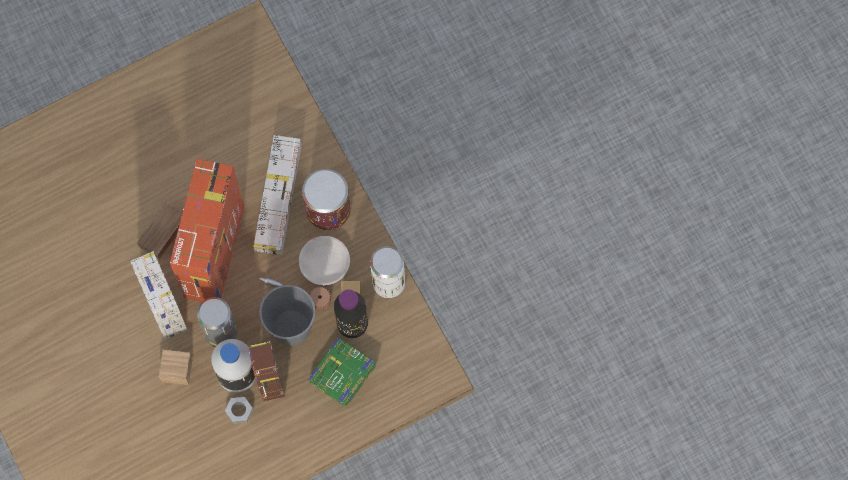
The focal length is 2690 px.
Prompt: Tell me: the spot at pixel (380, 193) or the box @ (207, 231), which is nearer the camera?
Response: Depth-wise, of the spot at pixel (380, 193) and the box @ (207, 231), the nearer is the box @ (207, 231).

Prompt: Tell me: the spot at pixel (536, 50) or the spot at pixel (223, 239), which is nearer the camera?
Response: Depth-wise, of the spot at pixel (536, 50) and the spot at pixel (223, 239), the nearer is the spot at pixel (223, 239).

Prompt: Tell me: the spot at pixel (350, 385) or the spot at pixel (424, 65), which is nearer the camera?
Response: Depth-wise, of the spot at pixel (350, 385) and the spot at pixel (424, 65), the nearer is the spot at pixel (350, 385).

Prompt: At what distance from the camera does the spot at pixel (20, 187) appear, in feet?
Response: The range from the camera to the spot at pixel (20, 187) is 14.6ft.

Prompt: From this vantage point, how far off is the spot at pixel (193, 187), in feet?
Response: The distance from the camera to the spot at pixel (193, 187) is 13.8ft.

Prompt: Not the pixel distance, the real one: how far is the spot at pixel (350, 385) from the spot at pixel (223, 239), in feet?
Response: The straight-line distance between the spot at pixel (350, 385) and the spot at pixel (223, 239) is 1.0ft.

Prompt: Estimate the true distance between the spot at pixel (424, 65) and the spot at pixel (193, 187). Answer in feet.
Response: A straight line from the spot at pixel (424, 65) to the spot at pixel (193, 187) would be 3.4ft long.

